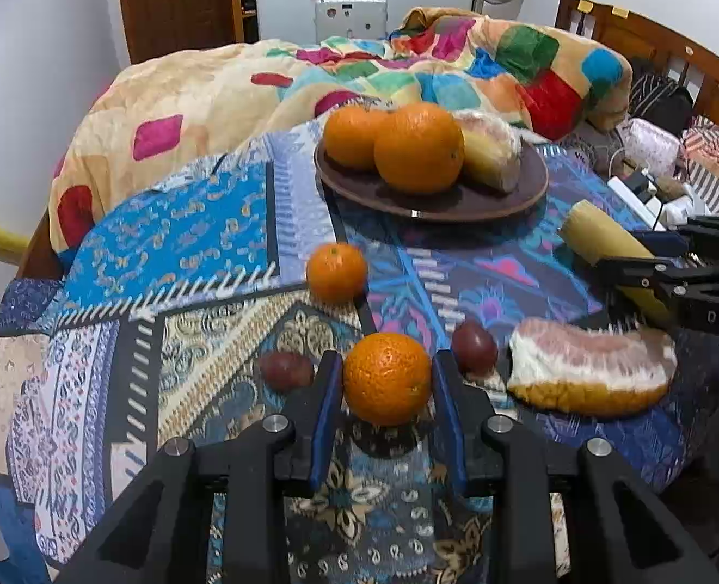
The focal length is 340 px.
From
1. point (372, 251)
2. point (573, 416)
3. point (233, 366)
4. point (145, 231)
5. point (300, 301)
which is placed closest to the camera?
point (573, 416)

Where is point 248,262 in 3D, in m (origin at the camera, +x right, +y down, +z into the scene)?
(-0.072, -0.018, 0.209)

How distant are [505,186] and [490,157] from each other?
0.03 m

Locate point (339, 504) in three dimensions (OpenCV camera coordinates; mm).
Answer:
(-10, 87, 117)

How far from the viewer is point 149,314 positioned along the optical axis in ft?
0.61

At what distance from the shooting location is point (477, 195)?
0.23 m

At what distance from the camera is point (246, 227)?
23.3 cm

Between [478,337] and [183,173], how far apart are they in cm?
38.4

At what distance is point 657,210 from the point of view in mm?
453

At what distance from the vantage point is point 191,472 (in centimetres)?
6.2

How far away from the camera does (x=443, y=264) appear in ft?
0.65

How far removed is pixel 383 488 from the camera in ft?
0.40

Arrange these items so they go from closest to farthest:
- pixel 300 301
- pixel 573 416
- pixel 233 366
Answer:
pixel 573 416
pixel 233 366
pixel 300 301

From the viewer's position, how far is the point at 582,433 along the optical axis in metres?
0.12

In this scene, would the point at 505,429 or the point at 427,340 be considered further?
the point at 427,340

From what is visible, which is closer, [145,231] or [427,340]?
[427,340]

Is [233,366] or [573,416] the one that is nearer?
[573,416]

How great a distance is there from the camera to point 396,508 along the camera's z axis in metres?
0.12

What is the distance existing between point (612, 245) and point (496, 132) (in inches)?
6.08

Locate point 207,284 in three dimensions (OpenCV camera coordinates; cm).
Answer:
(-9.7, -0.4, 19.8)

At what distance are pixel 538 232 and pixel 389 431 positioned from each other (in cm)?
17.5

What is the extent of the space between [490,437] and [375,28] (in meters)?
1.79

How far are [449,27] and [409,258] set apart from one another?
2.915 ft
